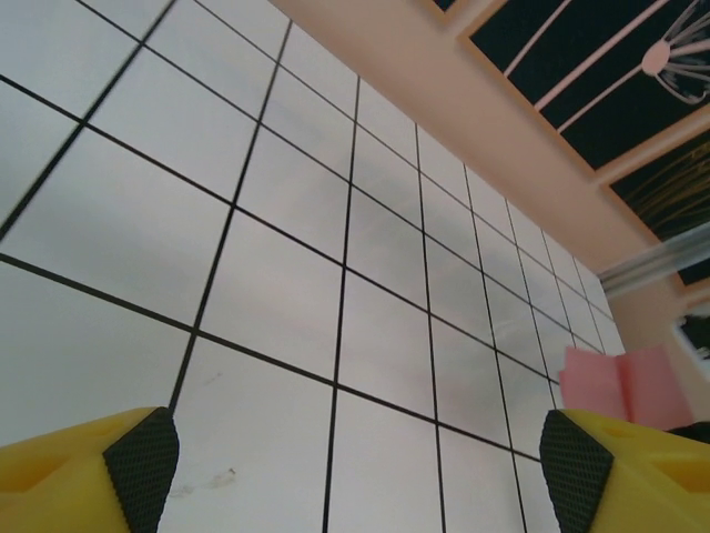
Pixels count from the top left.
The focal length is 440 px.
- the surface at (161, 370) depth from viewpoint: 222 millimeters
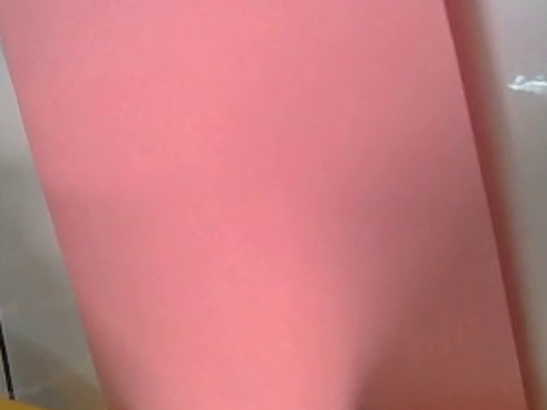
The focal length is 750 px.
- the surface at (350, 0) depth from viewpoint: 80 millimeters
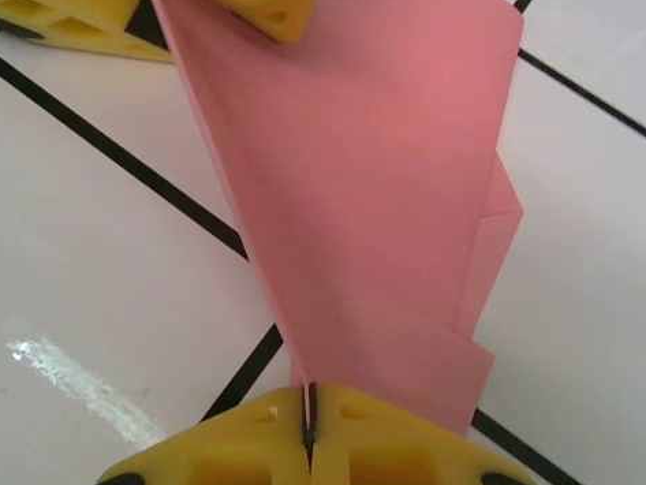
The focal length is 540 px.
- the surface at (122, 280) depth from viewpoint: 108 millimeters
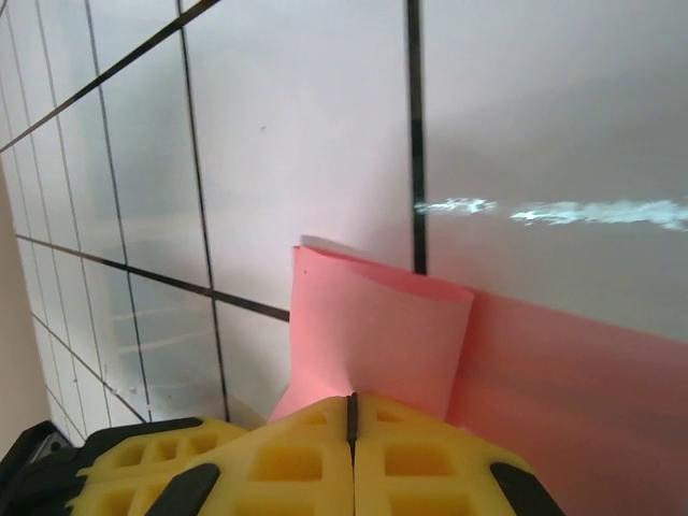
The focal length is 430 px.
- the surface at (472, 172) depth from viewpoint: 81 millimeters
